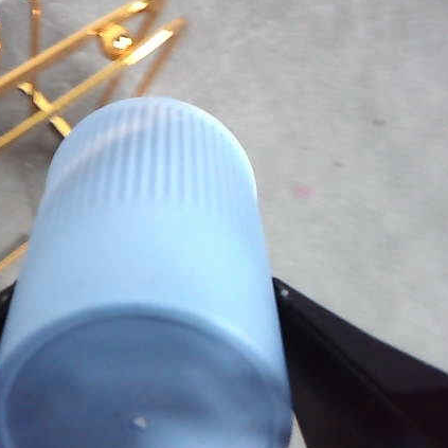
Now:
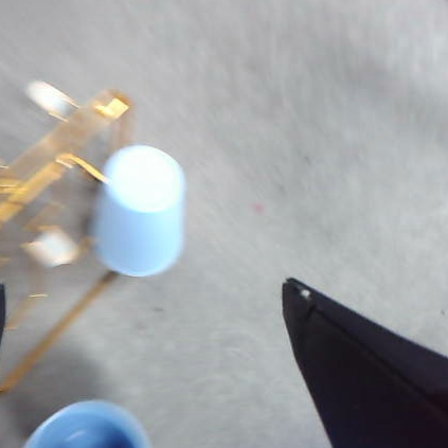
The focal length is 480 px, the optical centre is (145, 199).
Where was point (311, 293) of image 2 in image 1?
on the gripper
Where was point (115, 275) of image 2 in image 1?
hidden
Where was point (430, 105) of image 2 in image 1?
out of view
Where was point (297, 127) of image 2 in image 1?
[370, 71]
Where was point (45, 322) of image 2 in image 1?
out of view
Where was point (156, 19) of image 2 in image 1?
out of view
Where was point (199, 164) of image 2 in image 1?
[225, 110]
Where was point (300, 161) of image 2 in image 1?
[368, 125]
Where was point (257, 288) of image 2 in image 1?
hidden
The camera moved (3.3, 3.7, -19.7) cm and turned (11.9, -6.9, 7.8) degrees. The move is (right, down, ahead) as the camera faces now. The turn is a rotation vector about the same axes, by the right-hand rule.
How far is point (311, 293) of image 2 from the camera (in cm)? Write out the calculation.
In image 1: it moves with the camera, so can't triangulate
Depth by eye ≈ 11.8 cm
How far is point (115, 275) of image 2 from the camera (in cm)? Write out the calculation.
In image 1: hidden, so can't triangulate
Depth by eye ≈ 47.5 cm
